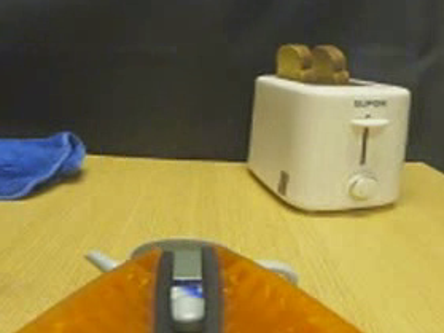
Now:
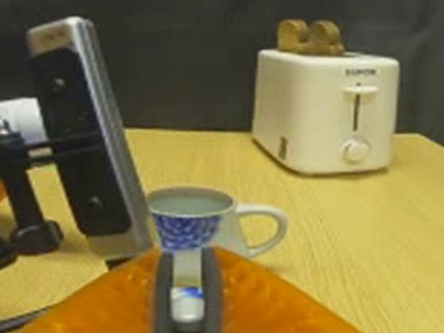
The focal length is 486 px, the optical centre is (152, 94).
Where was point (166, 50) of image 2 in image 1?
[157, 74]
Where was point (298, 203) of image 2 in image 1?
[299, 241]
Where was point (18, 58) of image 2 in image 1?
out of view
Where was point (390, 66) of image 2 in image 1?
[401, 96]
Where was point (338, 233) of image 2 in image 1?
[341, 268]
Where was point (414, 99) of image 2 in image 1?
[420, 128]
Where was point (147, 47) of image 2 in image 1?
[136, 71]
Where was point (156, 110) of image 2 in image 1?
[145, 139]
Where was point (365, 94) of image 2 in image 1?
[374, 127]
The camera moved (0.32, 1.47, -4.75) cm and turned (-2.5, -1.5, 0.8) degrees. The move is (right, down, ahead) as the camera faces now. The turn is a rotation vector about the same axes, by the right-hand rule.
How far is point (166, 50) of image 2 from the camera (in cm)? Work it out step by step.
Match in image 1: (157, 74)
Lens distortion: too large to triangulate
Depth by eye ≈ 72.2 cm
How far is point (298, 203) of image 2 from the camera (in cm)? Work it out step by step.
Match in image 1: (299, 241)
Lens distortion: too large to triangulate
Depth by eye ≈ 44.9 cm
